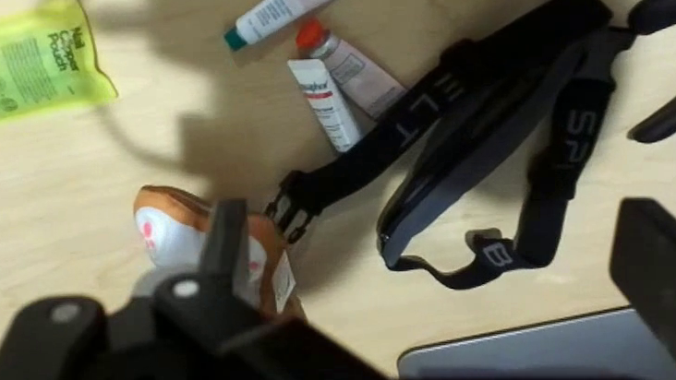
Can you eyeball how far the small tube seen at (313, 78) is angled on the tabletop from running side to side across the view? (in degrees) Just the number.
64
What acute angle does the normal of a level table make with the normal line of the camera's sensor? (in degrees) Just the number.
35
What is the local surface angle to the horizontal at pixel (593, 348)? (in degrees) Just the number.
0
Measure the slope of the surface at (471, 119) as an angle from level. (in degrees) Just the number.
9
